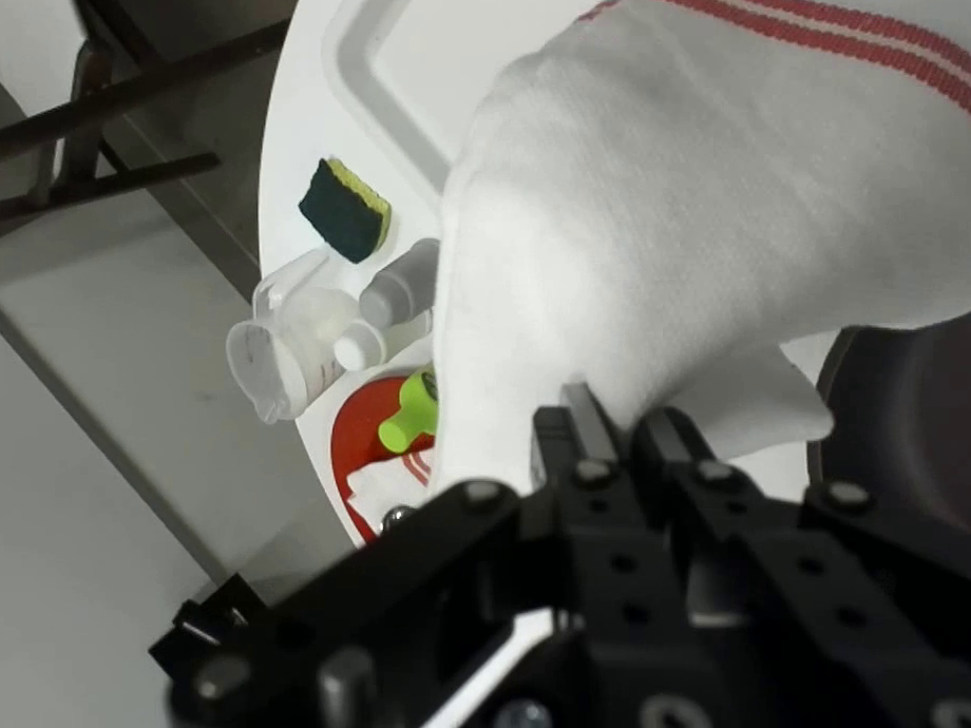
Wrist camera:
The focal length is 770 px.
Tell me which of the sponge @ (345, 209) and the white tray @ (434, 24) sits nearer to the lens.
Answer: The white tray
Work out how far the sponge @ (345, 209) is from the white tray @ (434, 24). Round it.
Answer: 15 centimetres
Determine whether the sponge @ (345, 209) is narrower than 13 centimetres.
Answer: Yes
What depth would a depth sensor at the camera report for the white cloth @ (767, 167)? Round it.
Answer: 16 centimetres
